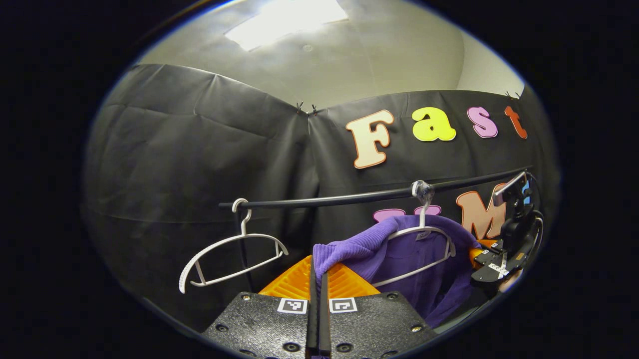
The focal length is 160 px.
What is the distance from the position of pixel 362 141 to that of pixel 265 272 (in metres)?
0.787

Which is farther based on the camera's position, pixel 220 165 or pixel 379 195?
pixel 220 165

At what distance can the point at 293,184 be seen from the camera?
0.712 metres

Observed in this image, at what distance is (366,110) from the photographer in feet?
2.547

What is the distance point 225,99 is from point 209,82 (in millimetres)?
137

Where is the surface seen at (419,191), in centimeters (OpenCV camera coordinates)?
(16.3, 1.9, 22.1)

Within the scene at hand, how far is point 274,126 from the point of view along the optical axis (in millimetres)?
699

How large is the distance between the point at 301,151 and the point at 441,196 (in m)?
0.709

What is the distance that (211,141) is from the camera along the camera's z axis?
0.431 m

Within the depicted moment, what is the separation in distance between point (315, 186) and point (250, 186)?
367 millimetres

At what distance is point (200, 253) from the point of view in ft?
0.583

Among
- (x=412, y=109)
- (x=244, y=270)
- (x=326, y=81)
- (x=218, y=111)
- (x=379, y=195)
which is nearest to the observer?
(x=379, y=195)

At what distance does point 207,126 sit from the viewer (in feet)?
1.386

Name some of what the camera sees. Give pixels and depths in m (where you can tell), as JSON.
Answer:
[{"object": "light panel", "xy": [284, 20]}, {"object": "black clothes rail", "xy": [350, 198], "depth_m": 0.251}]

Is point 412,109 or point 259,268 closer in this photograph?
point 259,268

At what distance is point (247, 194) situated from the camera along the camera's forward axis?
20.27 inches

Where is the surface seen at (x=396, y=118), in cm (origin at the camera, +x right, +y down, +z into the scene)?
(38.7, -35.3, 67.7)

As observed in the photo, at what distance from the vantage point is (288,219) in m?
0.640
